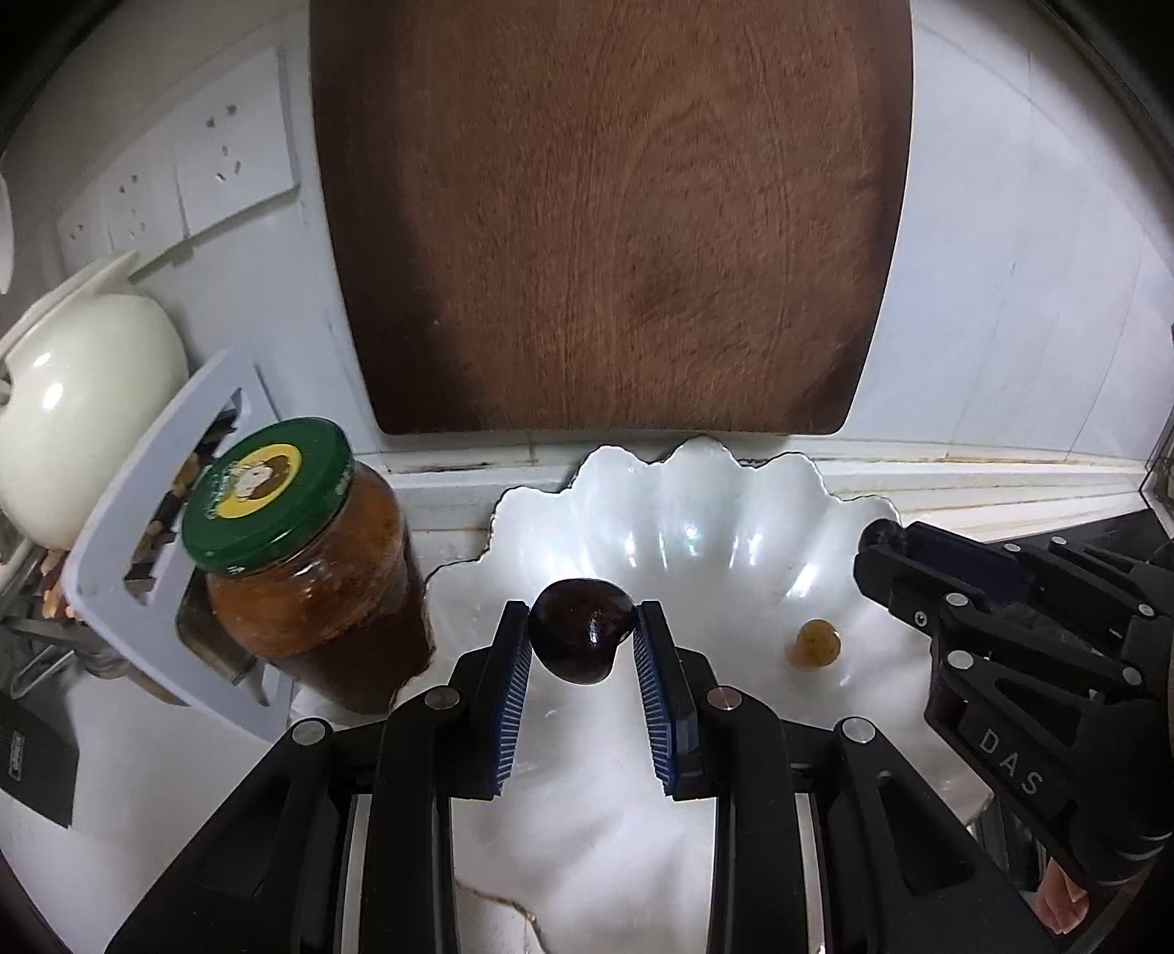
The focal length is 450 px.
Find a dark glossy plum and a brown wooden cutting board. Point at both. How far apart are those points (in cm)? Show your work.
Dark glossy plum: at (579, 638), depth ≈ 10.8 cm
Brown wooden cutting board: at (609, 219), depth ≈ 16.2 cm
Offset across the image ≈ 15.2 cm
Depth offset = 16.2 - 10.8 = 5.4 cm
Straight-line distance = √(offset across the image² + depth offset²) = √(15.2² + 5.4²) = 16.1 cm
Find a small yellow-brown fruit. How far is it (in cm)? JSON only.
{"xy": [816, 643], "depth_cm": 21.9}
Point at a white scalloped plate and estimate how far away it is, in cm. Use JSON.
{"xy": [734, 514], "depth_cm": 27.4}
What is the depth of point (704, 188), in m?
0.15
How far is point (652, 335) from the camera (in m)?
0.20
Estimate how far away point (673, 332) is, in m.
0.20
